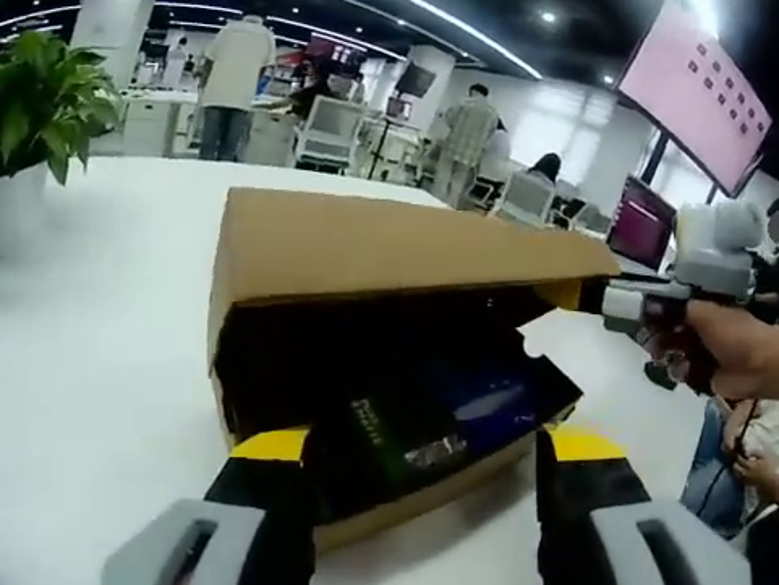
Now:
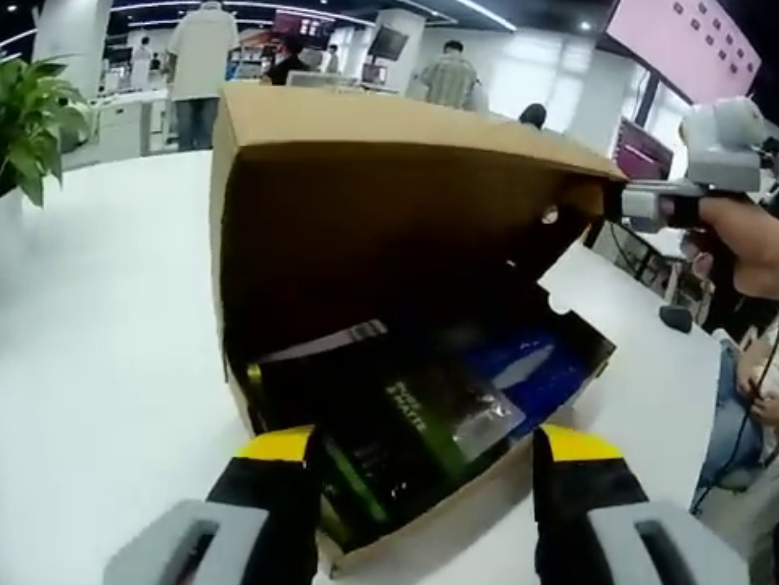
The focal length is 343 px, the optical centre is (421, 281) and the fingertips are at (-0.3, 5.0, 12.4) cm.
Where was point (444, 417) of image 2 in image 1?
[401, 436]
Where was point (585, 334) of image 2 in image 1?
[554, 379]
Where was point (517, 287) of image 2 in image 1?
[495, 329]
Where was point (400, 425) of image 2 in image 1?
[359, 436]
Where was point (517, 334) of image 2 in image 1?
[489, 372]
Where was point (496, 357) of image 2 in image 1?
[463, 390]
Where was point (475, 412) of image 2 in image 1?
[432, 437]
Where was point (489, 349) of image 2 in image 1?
[457, 382]
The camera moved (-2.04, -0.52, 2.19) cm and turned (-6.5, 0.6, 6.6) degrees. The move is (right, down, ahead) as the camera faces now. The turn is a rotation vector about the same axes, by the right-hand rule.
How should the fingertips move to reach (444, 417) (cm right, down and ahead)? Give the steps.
Same point in image 1: (401, 436)
Lens distortion: small
Without the rotation = (401, 436) rotated by (6.5, -0.6, -6.6) degrees = (413, 393)
Disparity in x = 413 - 444 = -31 px
Pixels from centre = 413 - 421 = -8 px
Depth = (focal length · move right - pixels from centre · move ahead) / disparity = (343 · (-2.04) - (-8) · 2.19) / (-31) = (-699.72 - (-17.52)) / (-31) = -682.2 / (-31) = 22.0 cm
Right of the camera ≈ 1.6 cm
Down from the camera ≈ 9.2 cm
From the fingertips = (right, down, depth) - fingertips = (1.6, 9.2, 22.0) - (-0.3, 5.0, 12.4) = (1.9, 4.2, 9.6) cm
Is that point where the fingertips would close? no
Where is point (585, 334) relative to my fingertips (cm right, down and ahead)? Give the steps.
Same point in image 1: (554, 379)
Lens distortion: too large to triangulate
Estimated depth ≈ 30.1 cm
Right of the camera ≈ 15.9 cm
Down from the camera ≈ 5.1 cm
From the fingertips = (right, down, depth) - fingertips = (15.9, 5.1, 30.1) - (-0.3, 5.0, 12.4) = (16.2, 0.1, 17.7) cm
Is that point where the fingertips would close? no
